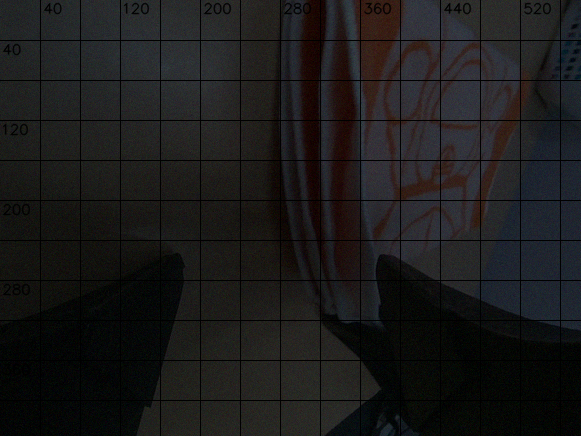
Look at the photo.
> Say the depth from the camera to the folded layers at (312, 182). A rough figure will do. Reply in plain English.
Depth: 17cm.
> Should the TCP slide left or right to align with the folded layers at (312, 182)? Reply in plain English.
For the folded layers at (312, 182), it's right.
